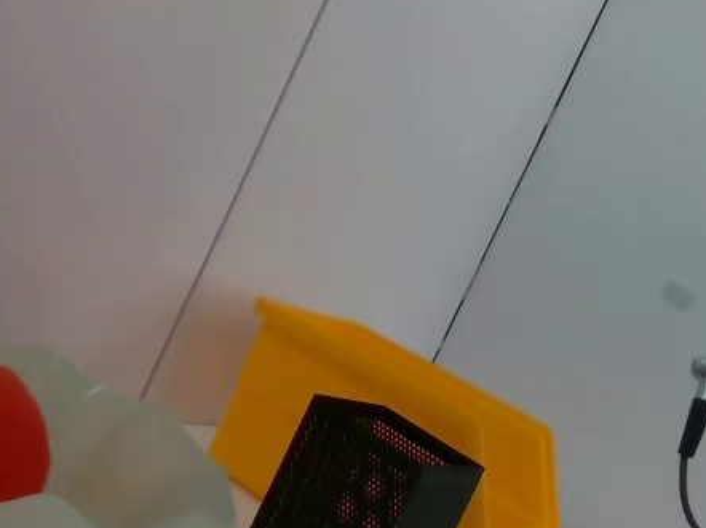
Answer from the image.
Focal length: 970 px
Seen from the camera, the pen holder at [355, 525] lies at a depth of 0.457 meters.
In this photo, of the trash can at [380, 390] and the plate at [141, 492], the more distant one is the trash can.
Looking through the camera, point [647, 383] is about 0.929 meters away.
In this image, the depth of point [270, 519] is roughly 0.480 meters.
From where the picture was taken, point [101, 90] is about 0.557 meters away.
